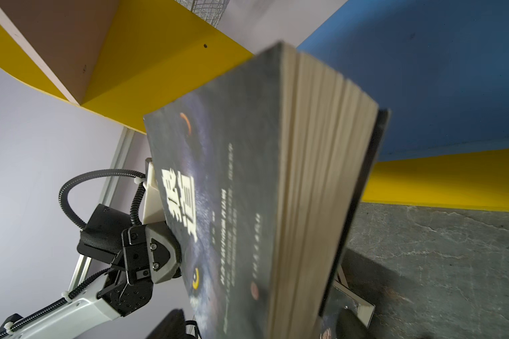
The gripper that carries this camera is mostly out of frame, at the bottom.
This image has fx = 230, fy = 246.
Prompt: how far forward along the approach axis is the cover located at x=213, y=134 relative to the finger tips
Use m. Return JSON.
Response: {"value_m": 0.016}

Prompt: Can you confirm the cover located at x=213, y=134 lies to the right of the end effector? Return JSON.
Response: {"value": false}

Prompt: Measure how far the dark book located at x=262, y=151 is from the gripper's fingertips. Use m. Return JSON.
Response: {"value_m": 0.072}

